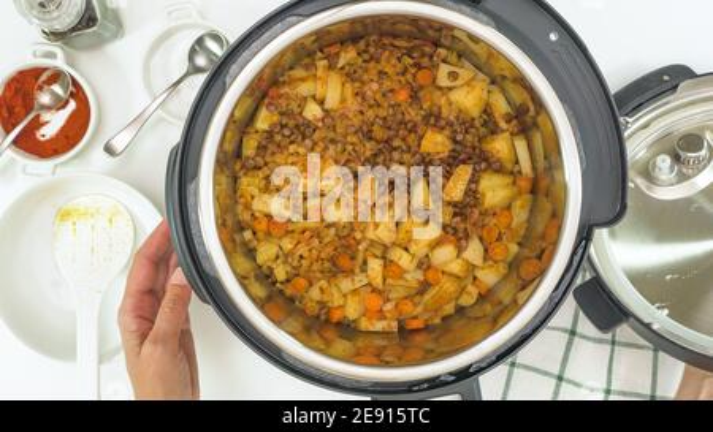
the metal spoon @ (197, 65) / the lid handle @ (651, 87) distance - 32.2cm.
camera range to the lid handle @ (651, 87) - 86.2cm.
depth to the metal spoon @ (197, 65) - 87.8cm.
